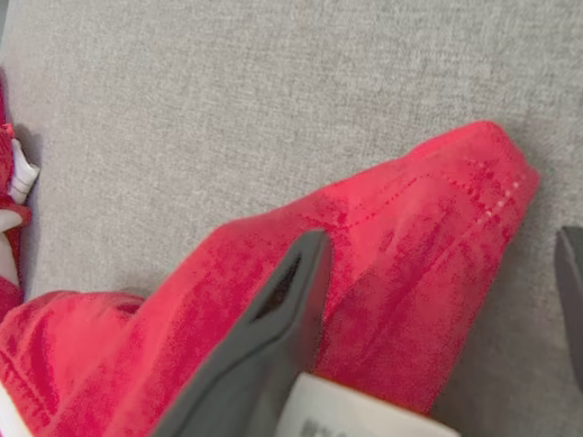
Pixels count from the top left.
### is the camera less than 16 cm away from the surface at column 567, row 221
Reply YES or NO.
YES.

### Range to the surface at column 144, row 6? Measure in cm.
Around 25.1 cm.

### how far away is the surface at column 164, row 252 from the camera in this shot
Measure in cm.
Around 22.0 cm.

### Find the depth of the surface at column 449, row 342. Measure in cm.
Around 9.5 cm.

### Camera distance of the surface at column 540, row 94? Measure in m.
Around 0.100 m.

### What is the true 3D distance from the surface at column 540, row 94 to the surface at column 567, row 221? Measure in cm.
Around 2.6 cm.

